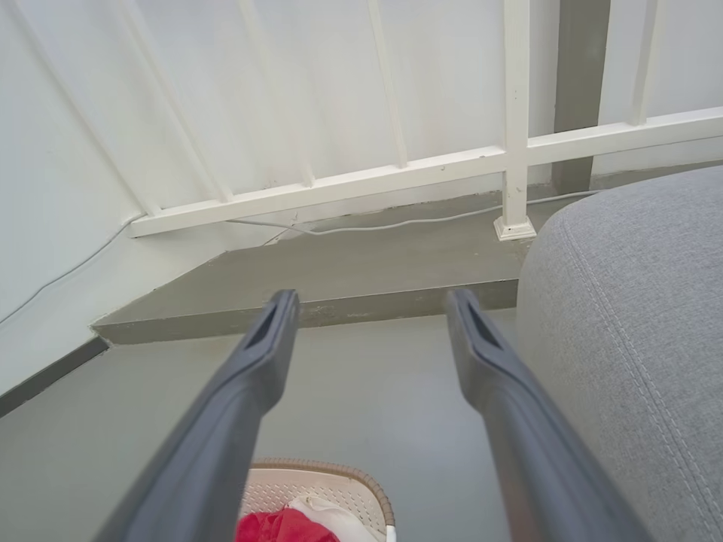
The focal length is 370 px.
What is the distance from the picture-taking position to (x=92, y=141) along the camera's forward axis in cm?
75.3

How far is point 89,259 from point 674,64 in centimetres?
123.6

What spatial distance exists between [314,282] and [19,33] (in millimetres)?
715

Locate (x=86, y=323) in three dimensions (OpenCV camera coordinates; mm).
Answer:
(-670, 128, 882)

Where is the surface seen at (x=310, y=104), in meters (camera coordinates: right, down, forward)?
(-0.118, -0.392, 0.860)

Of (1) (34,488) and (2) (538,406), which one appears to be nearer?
(2) (538,406)

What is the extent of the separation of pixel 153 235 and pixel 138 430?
45.2 centimetres

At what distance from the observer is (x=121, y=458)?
0.654 m

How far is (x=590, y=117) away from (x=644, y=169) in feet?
0.648

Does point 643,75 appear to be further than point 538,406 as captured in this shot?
Yes

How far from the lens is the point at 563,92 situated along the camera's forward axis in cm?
79.0

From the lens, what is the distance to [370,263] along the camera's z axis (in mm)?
811

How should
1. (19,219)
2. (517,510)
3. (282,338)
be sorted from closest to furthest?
(517,510) → (282,338) → (19,219)

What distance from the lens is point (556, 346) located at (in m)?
0.326

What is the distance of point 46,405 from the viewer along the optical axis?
0.817 meters

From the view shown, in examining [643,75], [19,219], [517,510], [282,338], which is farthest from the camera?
[19,219]

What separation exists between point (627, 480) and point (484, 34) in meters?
0.801

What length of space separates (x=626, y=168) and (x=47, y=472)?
4.524 feet

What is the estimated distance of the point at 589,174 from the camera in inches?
33.14

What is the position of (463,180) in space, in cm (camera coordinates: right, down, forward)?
(25.6, -22.7, 92.0)

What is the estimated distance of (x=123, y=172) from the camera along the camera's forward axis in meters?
0.780

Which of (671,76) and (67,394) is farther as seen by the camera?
(67,394)

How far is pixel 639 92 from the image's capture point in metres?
0.593
